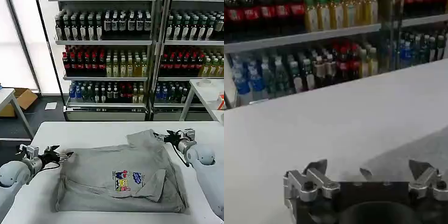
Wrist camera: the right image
Which one is farther, camera-wise: the spot at (293, 100) or the spot at (345, 72)?
(A) the spot at (293, 100) (B) the spot at (345, 72)
=> (B) the spot at (345, 72)
quick check: the spot at (358, 84) or the spot at (307, 48) closer to cam?
(A) the spot at (358, 84) (B) the spot at (307, 48)
=> (A) the spot at (358, 84)
How far away from the viewer does the spot at (276, 59) sit?
(A) 117.5 cm (B) 54.9 cm
=> (A) 117.5 cm
